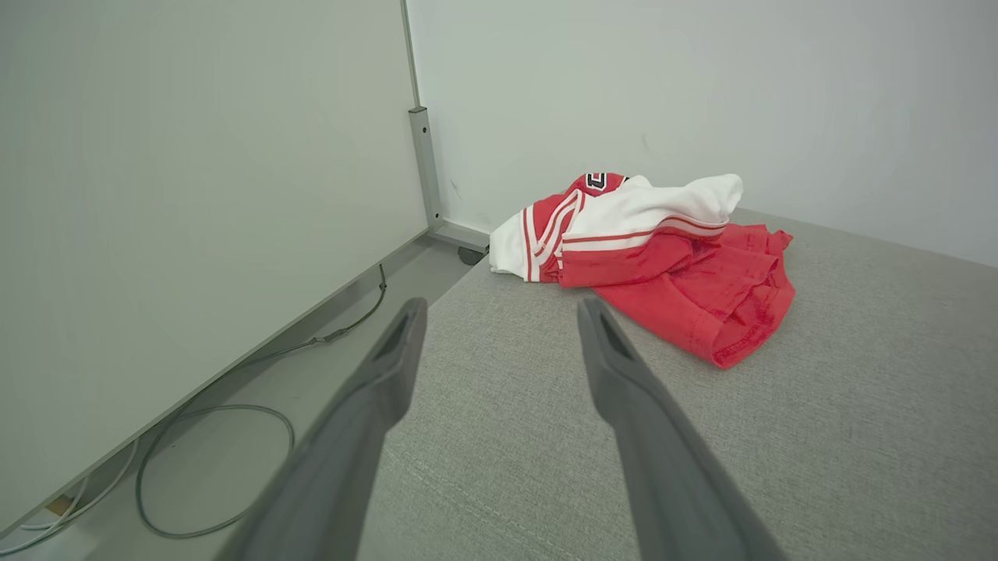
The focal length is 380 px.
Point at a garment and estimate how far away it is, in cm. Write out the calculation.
Location: (639, 240)
Edge pixels: (553, 197), (792, 298)
Span in pixels = sqrt((792 - 553)^2 + (298 - 197)^2) = 259 px
True span ≈ 21.7 cm
Distance = focal length * true span / span in pixels = 380 * 21.7 / 259 = 31.8 cm
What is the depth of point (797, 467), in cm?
22.3
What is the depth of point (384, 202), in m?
0.861
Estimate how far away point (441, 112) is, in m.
0.863
